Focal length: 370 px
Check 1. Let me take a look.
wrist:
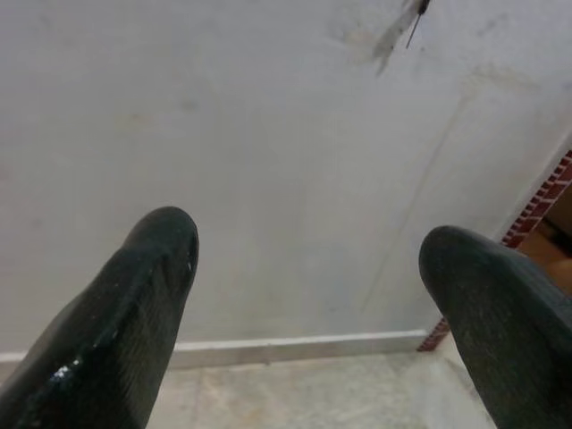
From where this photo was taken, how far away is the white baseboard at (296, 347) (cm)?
93.5
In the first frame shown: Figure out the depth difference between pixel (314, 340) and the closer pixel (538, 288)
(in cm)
87.4
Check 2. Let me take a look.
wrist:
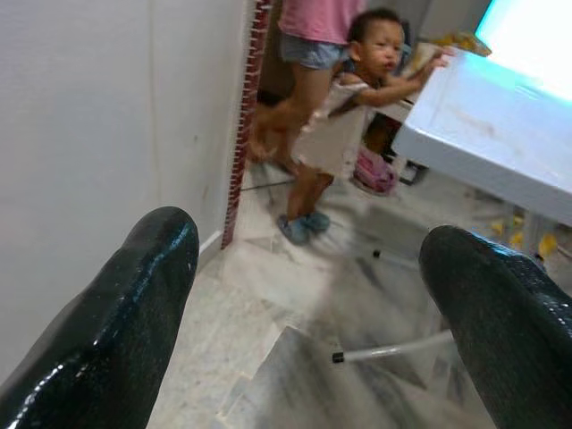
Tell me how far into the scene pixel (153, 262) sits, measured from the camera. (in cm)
7.3
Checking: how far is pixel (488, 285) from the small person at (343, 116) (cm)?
101.5
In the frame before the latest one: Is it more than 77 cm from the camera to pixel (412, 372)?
Yes.
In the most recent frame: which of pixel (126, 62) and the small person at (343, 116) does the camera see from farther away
small person at (343, 116)
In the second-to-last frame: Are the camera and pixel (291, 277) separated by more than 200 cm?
No.
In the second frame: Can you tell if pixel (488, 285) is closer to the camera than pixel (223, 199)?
Yes.
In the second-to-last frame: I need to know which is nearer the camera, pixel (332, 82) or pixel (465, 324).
pixel (465, 324)
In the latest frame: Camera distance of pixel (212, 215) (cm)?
106.0
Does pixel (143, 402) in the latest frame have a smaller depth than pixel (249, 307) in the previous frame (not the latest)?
Yes.
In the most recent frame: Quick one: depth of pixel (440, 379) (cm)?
99.6
